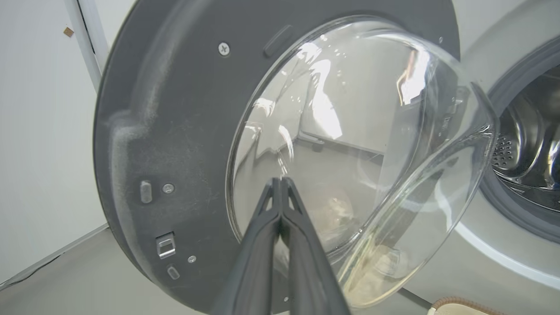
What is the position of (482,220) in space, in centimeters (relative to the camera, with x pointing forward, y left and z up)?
(39.6, -37.3, -11.6)

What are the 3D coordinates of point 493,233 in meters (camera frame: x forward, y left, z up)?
(0.391, -0.390, -0.138)

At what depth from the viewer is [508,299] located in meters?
0.39

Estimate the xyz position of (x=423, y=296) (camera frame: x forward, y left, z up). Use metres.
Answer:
(0.530, -0.346, -0.336)

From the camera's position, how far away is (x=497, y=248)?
39.3 centimetres

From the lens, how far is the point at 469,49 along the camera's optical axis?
30.7 cm

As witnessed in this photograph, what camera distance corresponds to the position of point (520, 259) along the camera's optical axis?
37.3 cm

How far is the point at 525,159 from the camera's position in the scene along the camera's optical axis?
34.2 cm

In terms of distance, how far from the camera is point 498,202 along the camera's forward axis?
365 mm

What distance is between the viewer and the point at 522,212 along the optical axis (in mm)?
347

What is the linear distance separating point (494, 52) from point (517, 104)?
0.08 m

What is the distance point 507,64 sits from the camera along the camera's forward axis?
29.3cm

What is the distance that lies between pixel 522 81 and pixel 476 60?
6.5 cm

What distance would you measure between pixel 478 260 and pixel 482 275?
0.113 feet

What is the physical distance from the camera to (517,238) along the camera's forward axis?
0.37 m

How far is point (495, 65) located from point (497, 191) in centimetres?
20.6

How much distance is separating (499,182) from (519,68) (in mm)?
184
